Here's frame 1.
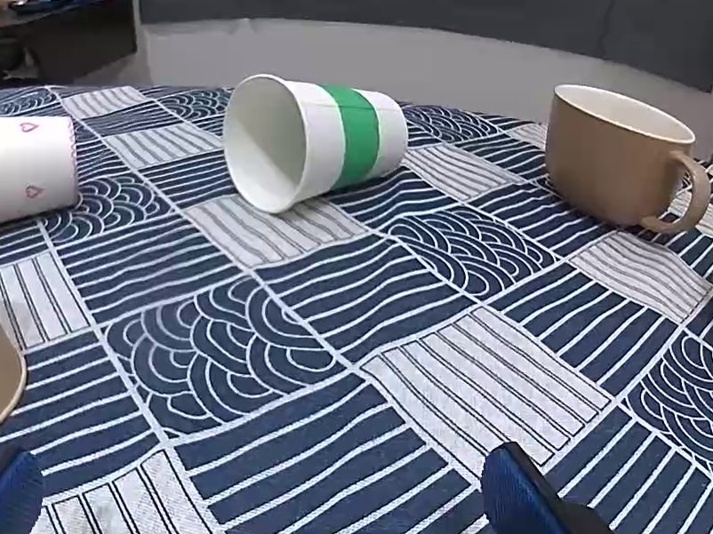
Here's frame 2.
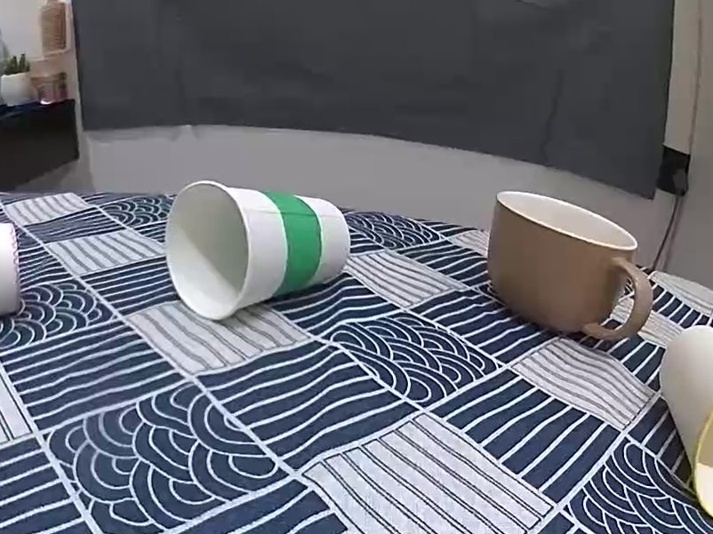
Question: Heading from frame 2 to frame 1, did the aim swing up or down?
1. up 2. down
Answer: 2

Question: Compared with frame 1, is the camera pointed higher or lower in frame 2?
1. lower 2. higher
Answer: 2

